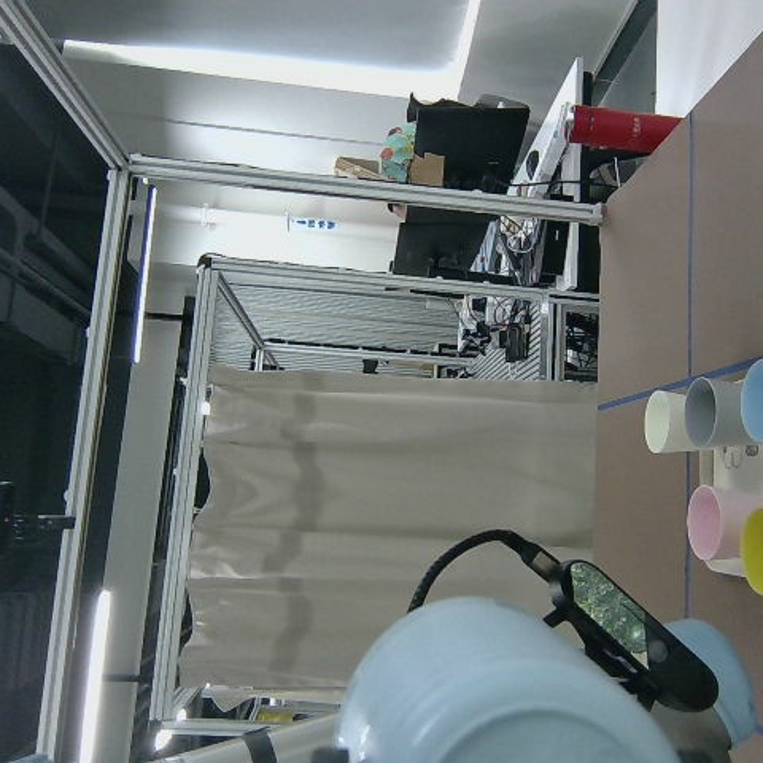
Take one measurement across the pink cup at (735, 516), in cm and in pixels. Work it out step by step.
Physical size ≈ 6.6 cm
Endpoints: (728, 558), (740, 492)
Size in pixels = √((740 − 728)² + (558 − 492)²) = 67 px
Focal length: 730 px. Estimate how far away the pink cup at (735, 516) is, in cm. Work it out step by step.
Depth = focal length × physical size ÷ size in pixels = 730 × 6.6 ÷ 67 = 71.9 cm
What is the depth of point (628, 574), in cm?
117.9
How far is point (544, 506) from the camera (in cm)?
196.6
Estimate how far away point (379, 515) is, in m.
1.916
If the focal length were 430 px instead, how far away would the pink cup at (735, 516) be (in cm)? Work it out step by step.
Depth = focal length × physical size ÷ size in pixels = 430 × 6.6 ÷ 67 = 42.4 cm
